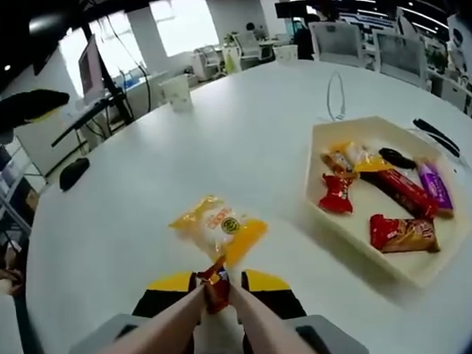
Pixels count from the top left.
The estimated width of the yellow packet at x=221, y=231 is 42mm.
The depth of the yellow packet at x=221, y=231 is 143mm.
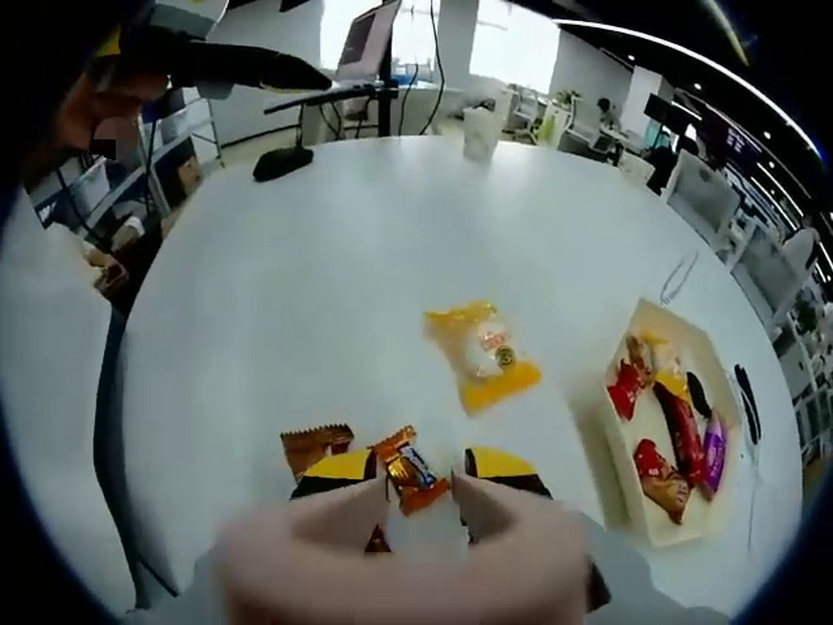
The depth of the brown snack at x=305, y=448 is 120mm.
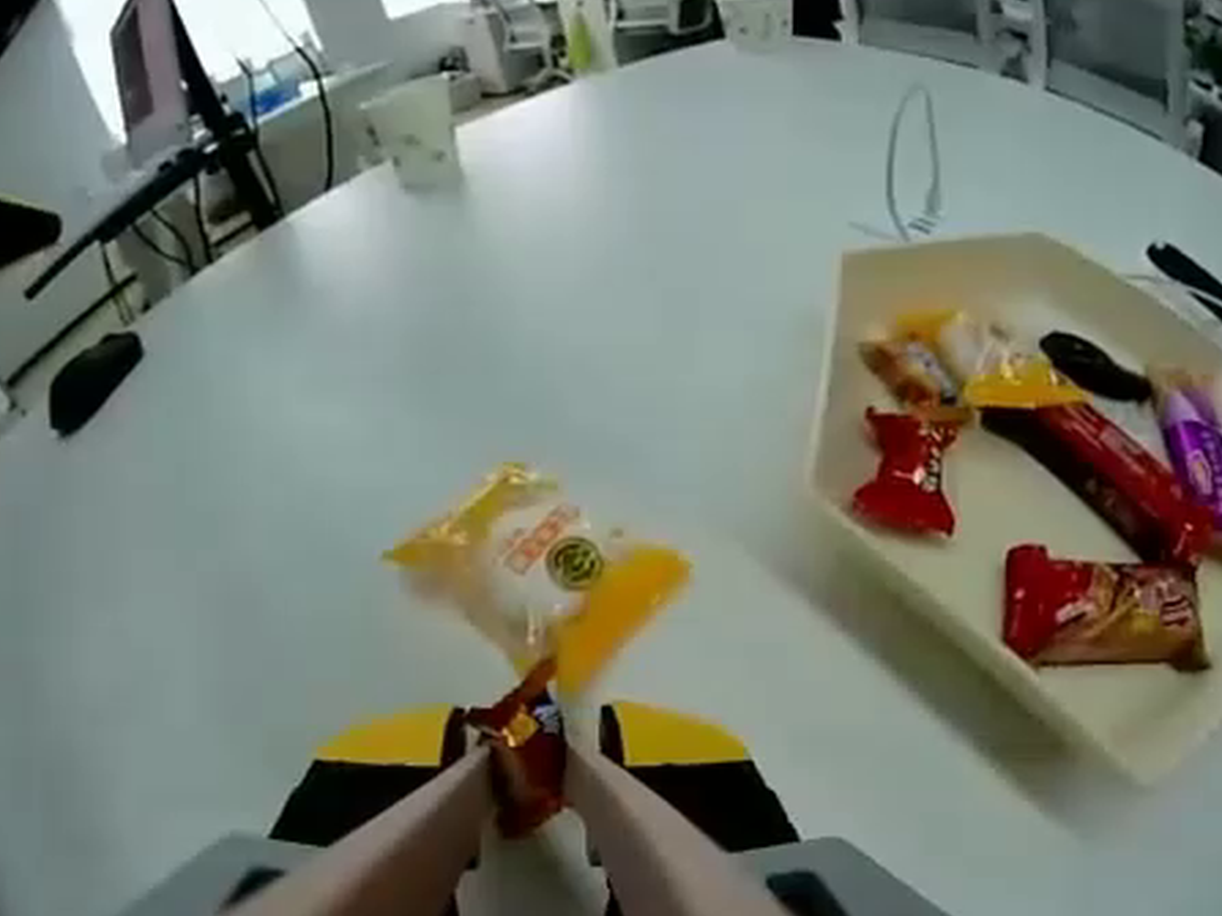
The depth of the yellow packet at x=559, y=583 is 140mm.
